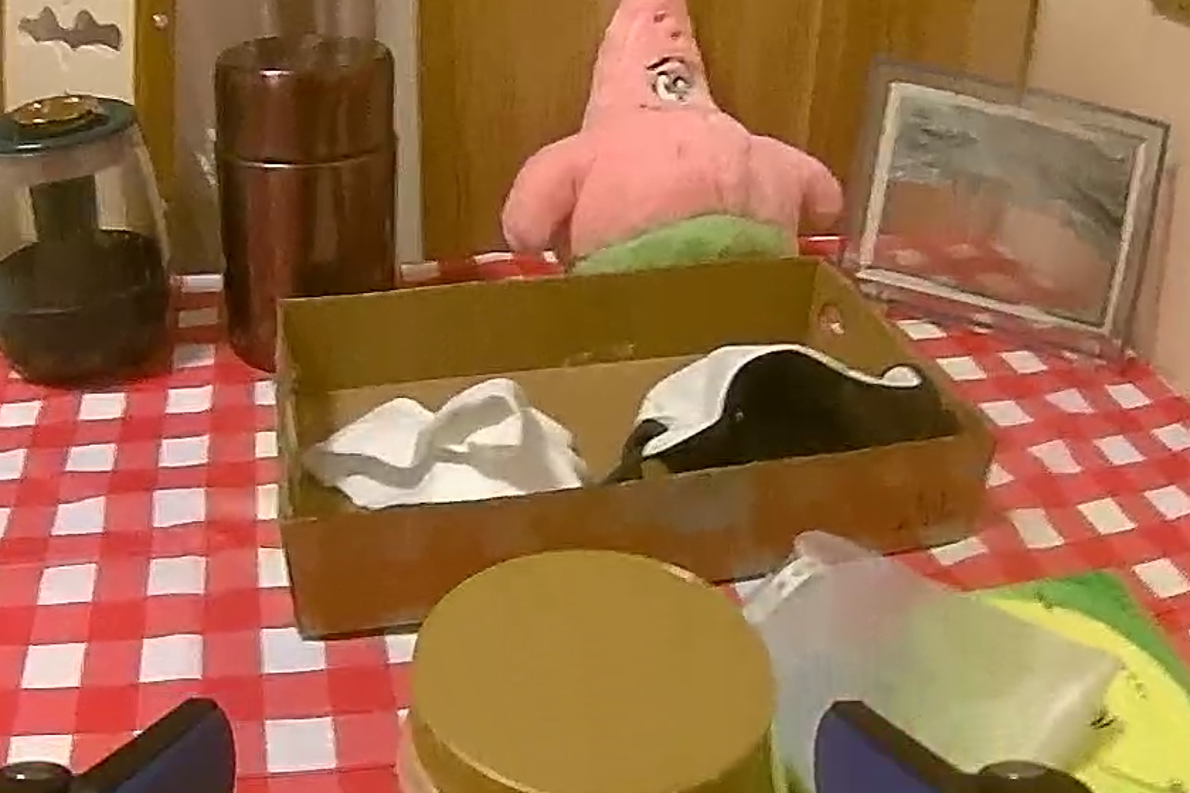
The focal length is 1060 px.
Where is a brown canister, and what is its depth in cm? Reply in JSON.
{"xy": [306, 108], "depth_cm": 55.7}
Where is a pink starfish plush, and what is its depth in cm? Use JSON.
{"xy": [652, 160], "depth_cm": 62.2}
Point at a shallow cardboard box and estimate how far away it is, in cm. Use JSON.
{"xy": [581, 344], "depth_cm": 63.4}
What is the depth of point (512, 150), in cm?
74.4
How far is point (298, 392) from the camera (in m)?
0.604
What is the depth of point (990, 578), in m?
0.480
